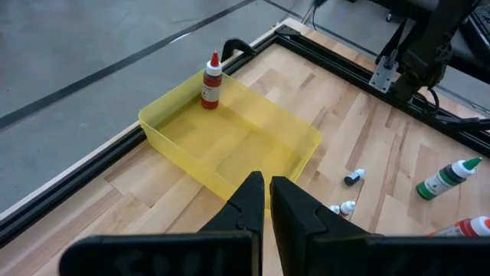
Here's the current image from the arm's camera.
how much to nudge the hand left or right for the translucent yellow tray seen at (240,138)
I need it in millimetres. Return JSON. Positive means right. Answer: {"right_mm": -24}
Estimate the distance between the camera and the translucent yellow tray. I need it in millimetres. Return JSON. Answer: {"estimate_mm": 472}
